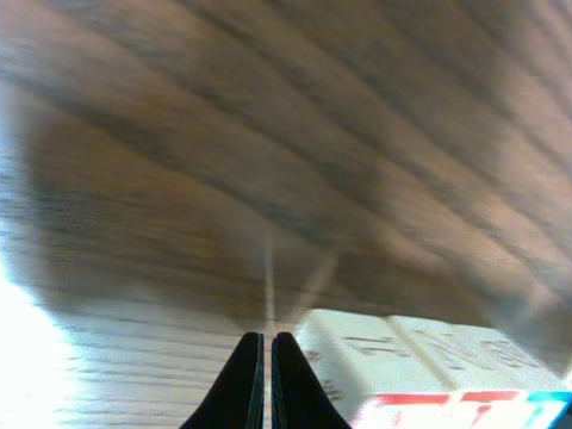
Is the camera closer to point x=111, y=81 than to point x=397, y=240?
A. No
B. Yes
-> B
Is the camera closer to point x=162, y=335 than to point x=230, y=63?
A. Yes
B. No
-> B
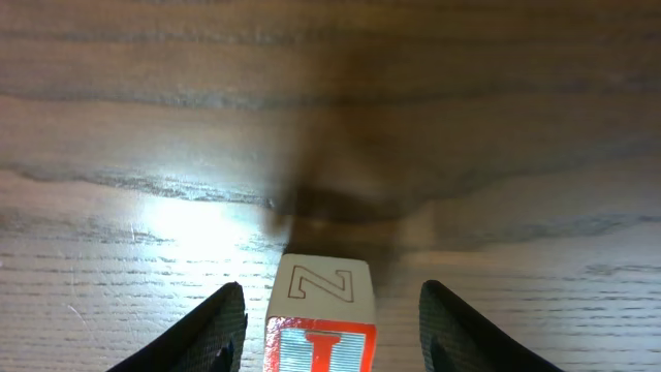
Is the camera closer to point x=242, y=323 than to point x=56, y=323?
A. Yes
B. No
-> A
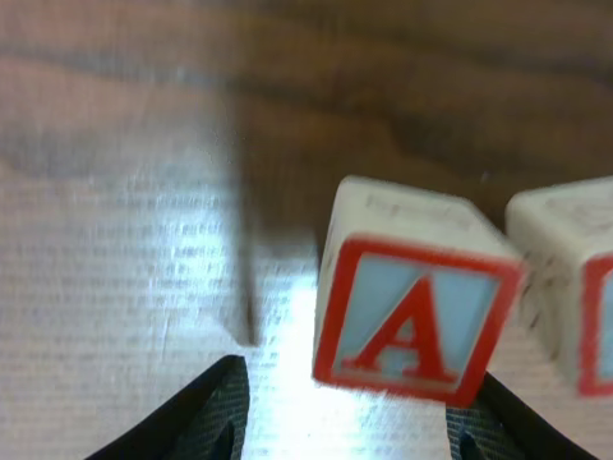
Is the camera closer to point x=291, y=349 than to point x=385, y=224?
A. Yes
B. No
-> B
